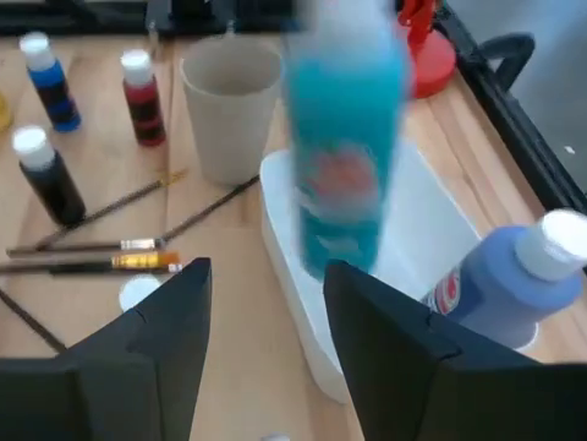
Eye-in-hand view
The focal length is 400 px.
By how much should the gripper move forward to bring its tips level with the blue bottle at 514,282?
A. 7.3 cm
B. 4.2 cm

A

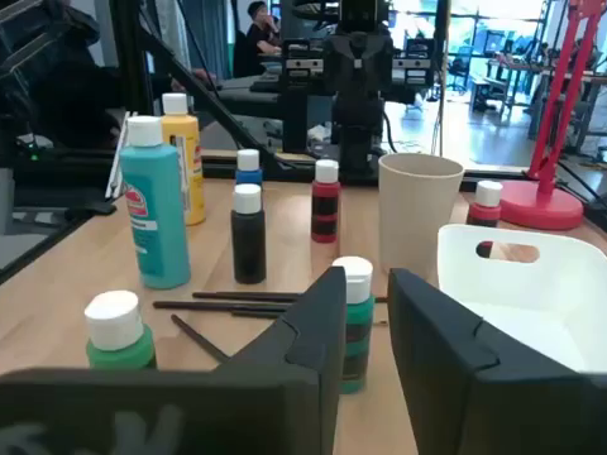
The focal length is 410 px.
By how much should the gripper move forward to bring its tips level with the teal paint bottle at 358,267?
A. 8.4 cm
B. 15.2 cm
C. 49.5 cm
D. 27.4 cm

B

